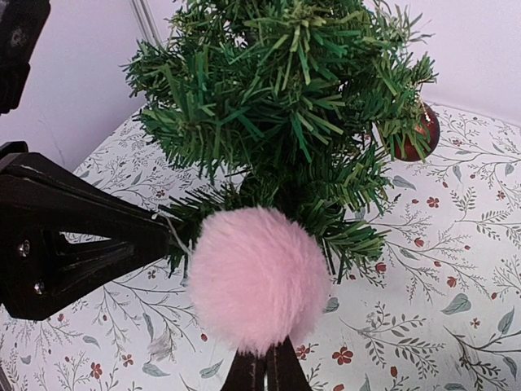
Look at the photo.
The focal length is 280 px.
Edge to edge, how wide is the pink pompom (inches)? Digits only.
1.8
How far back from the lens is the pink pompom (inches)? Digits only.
3.0
